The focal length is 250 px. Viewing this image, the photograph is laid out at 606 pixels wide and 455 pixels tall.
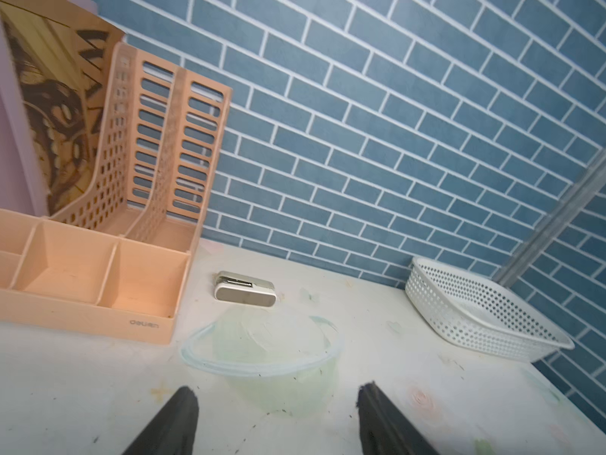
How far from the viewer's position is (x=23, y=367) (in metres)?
0.214

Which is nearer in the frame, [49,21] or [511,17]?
[49,21]

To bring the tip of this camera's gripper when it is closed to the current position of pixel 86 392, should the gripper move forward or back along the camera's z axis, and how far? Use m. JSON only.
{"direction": "forward", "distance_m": 0.129}

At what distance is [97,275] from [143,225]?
108 mm

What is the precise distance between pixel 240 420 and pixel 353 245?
47.6 cm

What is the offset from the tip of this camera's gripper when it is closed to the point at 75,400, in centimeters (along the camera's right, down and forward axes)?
(-20.7, 9.8, 12.0)

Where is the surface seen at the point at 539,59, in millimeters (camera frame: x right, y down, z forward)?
(454, -302, 566)

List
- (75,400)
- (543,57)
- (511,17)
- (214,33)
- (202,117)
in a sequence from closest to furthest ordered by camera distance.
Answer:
(75,400) → (214,33) → (202,117) → (511,17) → (543,57)

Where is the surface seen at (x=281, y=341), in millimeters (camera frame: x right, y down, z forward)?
(-35, 164, 381)

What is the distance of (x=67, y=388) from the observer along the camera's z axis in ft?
0.709

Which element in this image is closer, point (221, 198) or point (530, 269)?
point (221, 198)

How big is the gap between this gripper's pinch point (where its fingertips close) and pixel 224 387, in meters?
0.243

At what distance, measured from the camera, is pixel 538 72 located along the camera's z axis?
22.72 inches

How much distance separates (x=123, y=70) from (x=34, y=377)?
0.417 metres

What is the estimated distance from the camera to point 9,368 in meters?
0.208

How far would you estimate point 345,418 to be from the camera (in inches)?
12.51

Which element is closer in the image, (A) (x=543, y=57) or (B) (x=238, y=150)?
(B) (x=238, y=150)

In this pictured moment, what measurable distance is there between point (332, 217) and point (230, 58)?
0.365 metres

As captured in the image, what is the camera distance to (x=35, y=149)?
26.7 cm

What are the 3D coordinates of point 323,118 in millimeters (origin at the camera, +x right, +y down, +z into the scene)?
(37, -199, 520)

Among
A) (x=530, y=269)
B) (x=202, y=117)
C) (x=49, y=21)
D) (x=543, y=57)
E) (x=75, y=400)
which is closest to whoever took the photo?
(x=75, y=400)

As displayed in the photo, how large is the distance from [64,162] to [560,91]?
91.6 cm

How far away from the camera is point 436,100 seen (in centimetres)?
55.5

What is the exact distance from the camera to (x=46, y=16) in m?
0.265

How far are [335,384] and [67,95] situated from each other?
51.0 cm

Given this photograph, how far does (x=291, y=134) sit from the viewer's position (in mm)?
521

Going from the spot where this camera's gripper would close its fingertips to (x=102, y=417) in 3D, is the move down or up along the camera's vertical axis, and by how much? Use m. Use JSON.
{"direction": "down", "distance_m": 0.110}
